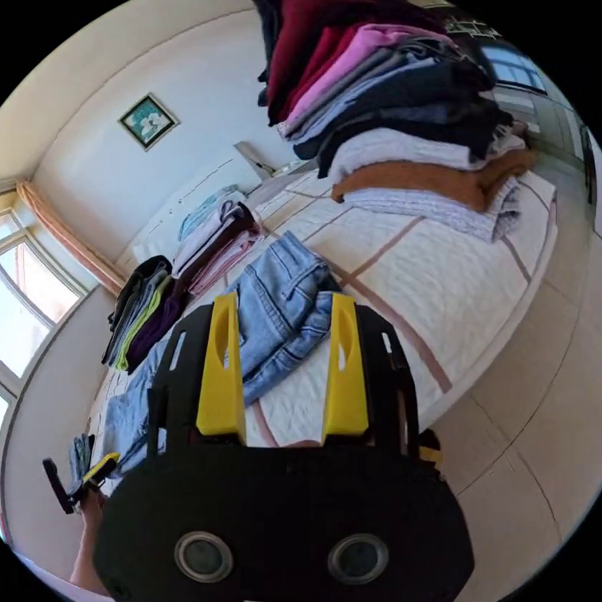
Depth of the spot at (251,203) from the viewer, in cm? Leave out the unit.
127.4
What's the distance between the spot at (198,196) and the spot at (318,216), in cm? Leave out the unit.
202.2
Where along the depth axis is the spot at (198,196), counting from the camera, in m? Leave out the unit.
1.881
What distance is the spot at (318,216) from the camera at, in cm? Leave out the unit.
49.4
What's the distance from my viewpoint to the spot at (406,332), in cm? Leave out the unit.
19.4
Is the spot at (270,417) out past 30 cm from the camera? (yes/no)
No.
